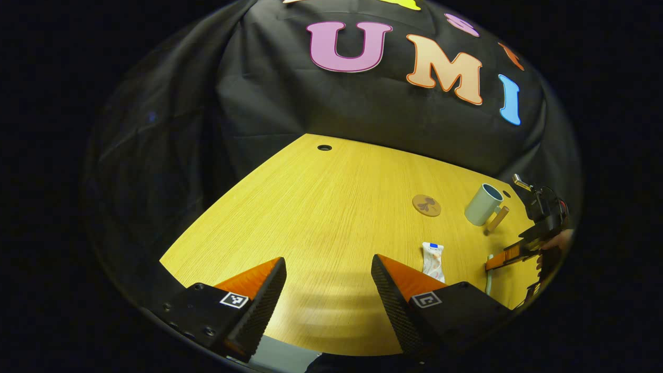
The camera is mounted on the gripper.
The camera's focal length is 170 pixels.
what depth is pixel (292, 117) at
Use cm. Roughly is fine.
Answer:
Approximately 64 centimetres
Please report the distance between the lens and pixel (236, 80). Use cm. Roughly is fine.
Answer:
Approximately 47 centimetres
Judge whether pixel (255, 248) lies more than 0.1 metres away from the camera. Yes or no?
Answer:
Yes
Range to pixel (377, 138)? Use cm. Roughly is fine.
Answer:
Approximately 66 centimetres
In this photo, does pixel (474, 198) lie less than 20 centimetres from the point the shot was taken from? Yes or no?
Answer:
No
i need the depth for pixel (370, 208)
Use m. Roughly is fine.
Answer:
Approximately 0.37 metres
